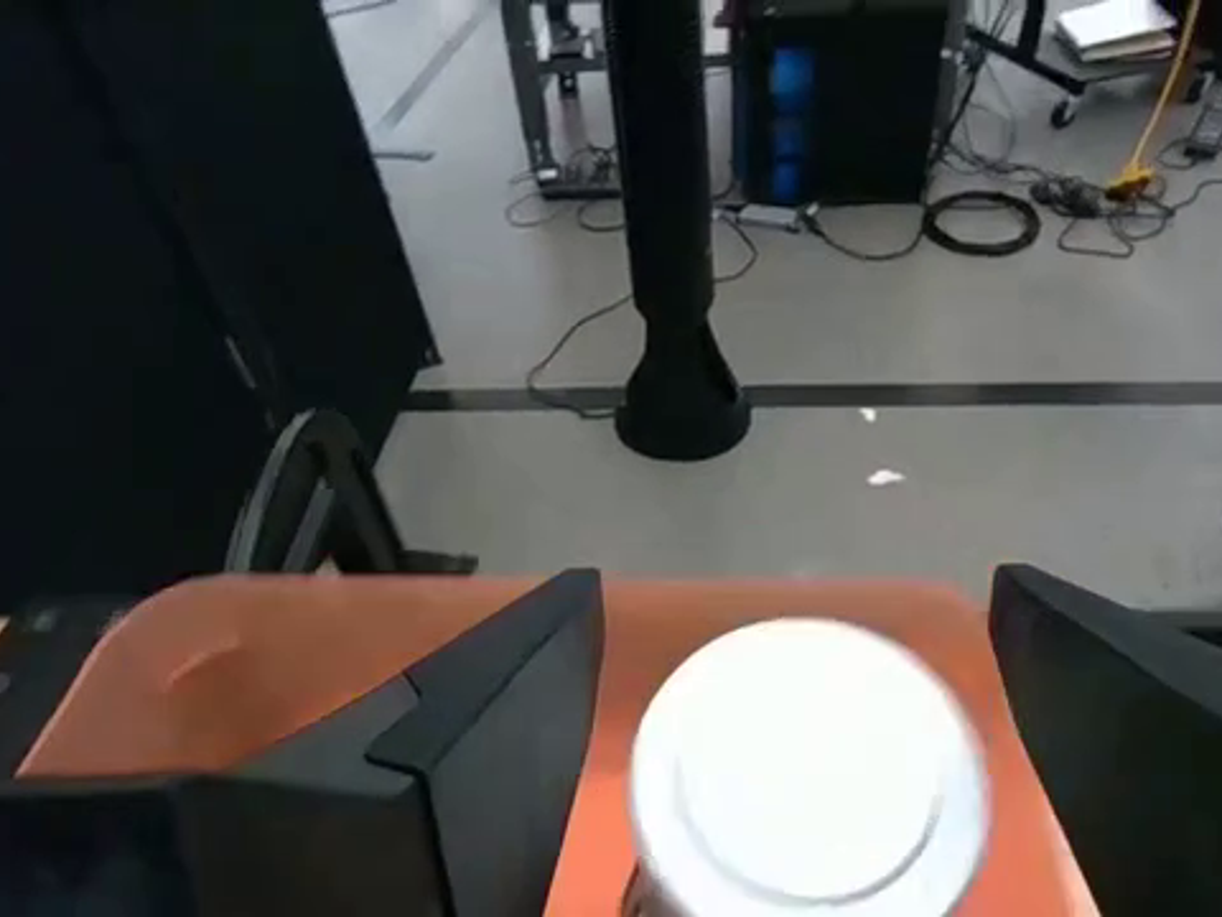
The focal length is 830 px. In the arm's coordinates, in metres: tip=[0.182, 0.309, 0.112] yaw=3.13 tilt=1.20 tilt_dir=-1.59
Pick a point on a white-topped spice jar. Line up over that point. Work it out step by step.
White-topped spice jar: at (808, 762)
Spot straight below the gripper: (780, 652)
Offset right in the picture ≈ 0.003 m
Offset up in the picture ≈ -0.017 m
Picture right, in the arm's axes = (cos(yaw), sin(yaw)) = (cos(3.13), sin(3.13)) = (-1.000, 0.012)
Picture up, in the arm's axes = (-sin(yaw), cos(yaw)) = (-0.012, -1.000)
Move = offset right · picture right + offset up · picture up = 0.003 · (-1.000, 0.012) + (-0.017) · (-0.012, -1.000) = (-0.003, 0.017) m
Target = tip + move = (0.182, 0.309) + (-0.003, 0.017) = (0.179, 0.326) m
Length of the move = √((-0.003)² + 0.017²) = 0.017 m
Lined up to begin with (within 0.02 m)? 0.017 < 0.02, so yes
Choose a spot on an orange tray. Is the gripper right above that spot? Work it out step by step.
Orange tray: at (222, 676)
Spot straight below the gripper: (780, 652)
Offset right in the picture ≈ -0.117 m
Offset up in the picture ≈ 0.038 m (measured parallel to the ground, though from here the point appears below the landing spot)
Picture right, in the arm's axes = (cos(yaw), sin(yaw)) = (cos(3.13), sin(3.13)) = (-1.000, 0.012)
Picture up, in the arm's axes = (-sin(yaw), cos(yaw)) = (-0.012, -1.000)
Move = offset right · picture right + offset up · picture up = -0.117 · (-1.000, 0.012) + 0.038 · (-0.012, -1.000) = (0.117, -0.039) m
Target = tip + move = (0.182, 0.309) + (0.117, -0.039) = (0.299, 0.270) m
Length of the move = √(0.117² + (-0.039)²) = 0.123 m
Lined up (within 0.02 m)? 0.123 ≥ 0.02, so no
